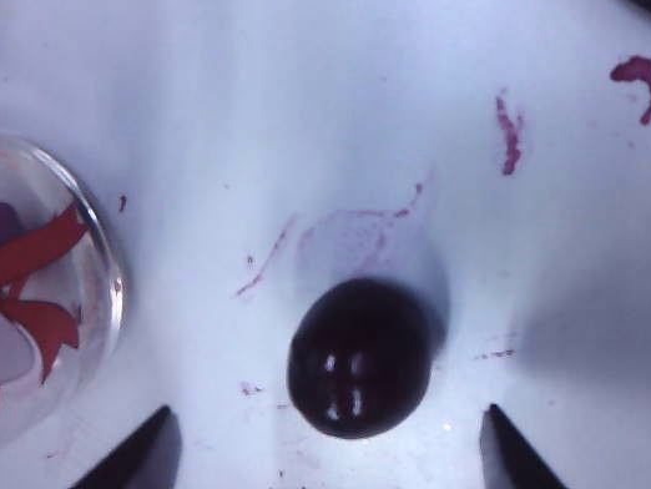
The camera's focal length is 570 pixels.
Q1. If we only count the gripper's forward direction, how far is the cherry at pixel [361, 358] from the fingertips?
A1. About 1.0 centimeters.

